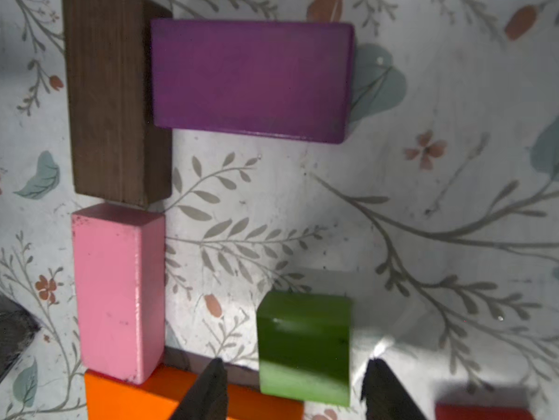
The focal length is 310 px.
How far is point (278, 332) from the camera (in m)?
0.10
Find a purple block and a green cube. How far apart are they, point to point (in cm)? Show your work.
Purple block: at (251, 80), depth: about 8.7 cm
Green cube: at (304, 344), depth: about 9.9 cm
Offset in the image plane: about 7.5 cm
Depth offset = 9.9 - 8.7 = 1.2 cm
Distance = sqrt(offset in the image plane^2 + depth offset^2) = sqrt(7.5^2 + 1.2^2) = 7.6 cm
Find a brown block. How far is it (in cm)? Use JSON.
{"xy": [116, 96], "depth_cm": 9.8}
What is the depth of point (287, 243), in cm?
11.0
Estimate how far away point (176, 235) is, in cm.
12.1
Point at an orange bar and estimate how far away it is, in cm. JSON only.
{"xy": [137, 411], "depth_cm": 12.4}
